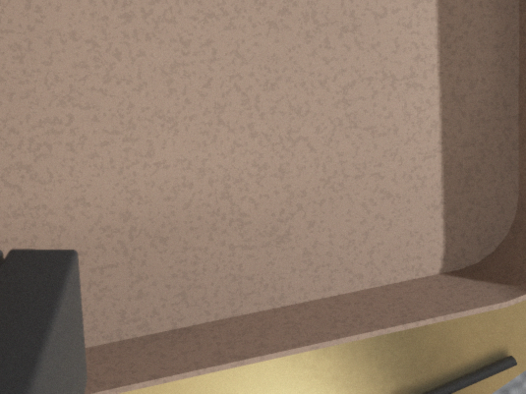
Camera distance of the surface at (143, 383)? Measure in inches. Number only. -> 7.4
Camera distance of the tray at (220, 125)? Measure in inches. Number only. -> 8.0
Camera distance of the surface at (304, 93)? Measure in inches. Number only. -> 8.1
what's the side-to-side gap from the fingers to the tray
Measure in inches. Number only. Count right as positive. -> 1.2
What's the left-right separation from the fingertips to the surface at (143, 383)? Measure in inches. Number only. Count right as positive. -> 0.2
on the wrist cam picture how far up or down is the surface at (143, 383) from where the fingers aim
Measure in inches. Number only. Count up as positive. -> -3.4
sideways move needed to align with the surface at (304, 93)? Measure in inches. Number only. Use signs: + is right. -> 2.4
